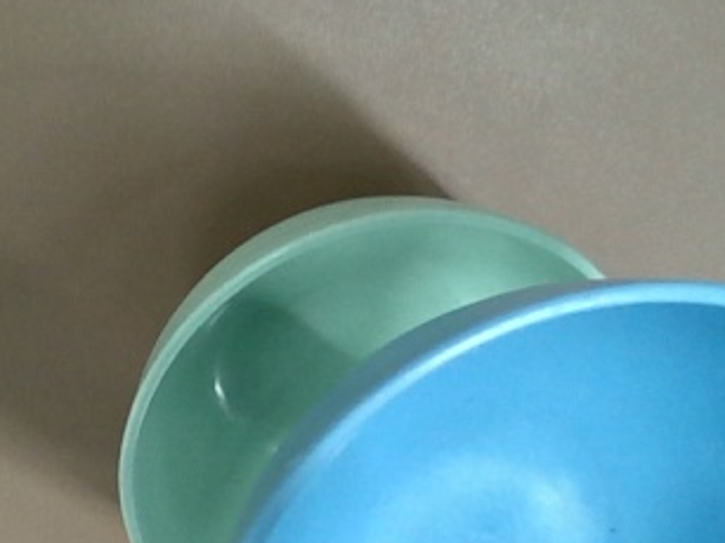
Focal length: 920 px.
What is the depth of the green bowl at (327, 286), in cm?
22.5
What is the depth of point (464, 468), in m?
0.182
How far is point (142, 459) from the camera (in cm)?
22.6
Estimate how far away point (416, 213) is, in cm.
22.8
